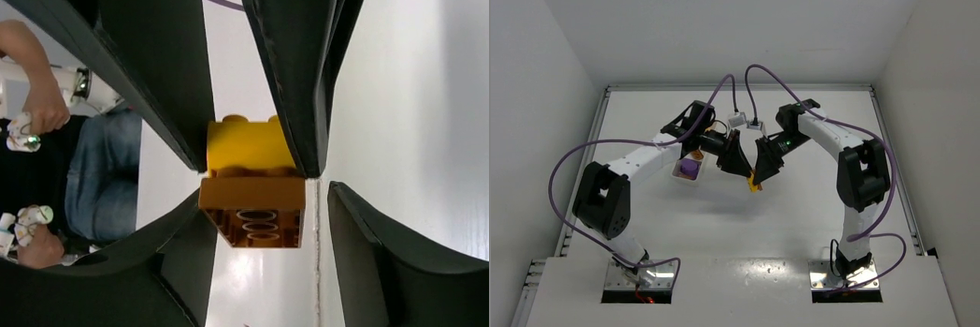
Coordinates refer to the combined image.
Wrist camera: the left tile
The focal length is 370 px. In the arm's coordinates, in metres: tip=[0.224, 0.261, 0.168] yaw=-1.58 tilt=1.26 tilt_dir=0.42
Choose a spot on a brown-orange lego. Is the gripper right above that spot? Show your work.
Brown-orange lego: at (252, 211)
Going straight down, the gripper lands at: (480, 198)
Gap right in the image ≈ 0.017 m, after correcting for the viewing angle (in raw pixels, the point is left of the landing spot)
Gap up in the image ≈ -0.007 m
Image right, in the arm's axes = (cos(yaw), sin(yaw)) = (cos(-1.58), sin(-1.58)) = (-0.009, -1.000)
Image up, in the arm's axes = (-sin(yaw), cos(yaw)) = (1.000, -0.009)
Move = gap right × image right + gap up × image up = 0.017 × (-0.009, -1.000) + (-0.007) × (1.000, -0.009) = (-0.007, -0.017) m
New position = tip + move = (0.224, 0.261) + (-0.007, -0.017) = (0.217, 0.244) m
Distance to move = √((-0.007)² + (-0.017)²) = 0.018 m
Lined up (within 0.02 m)? 0.018 < 0.02, so yes
